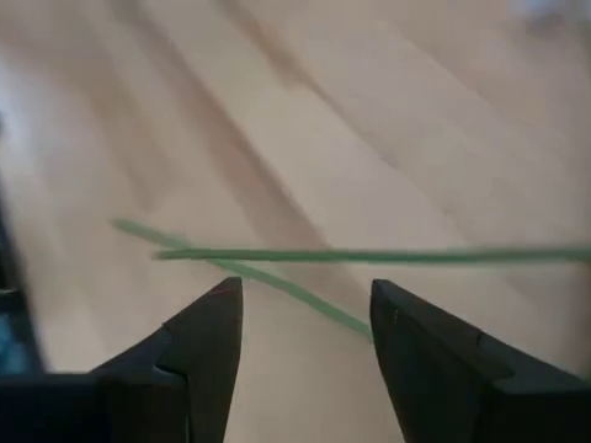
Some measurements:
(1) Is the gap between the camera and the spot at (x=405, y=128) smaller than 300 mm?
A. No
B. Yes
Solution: B. Yes
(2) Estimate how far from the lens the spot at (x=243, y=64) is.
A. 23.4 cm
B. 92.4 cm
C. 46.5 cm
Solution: A. 23.4 cm
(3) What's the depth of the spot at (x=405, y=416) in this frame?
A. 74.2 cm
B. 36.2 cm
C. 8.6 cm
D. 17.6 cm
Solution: C. 8.6 cm
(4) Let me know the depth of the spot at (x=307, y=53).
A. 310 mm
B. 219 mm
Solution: B. 219 mm
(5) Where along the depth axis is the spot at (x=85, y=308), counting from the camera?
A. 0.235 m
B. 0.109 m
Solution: A. 0.235 m
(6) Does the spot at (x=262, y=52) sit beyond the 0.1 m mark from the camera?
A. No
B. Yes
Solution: B. Yes
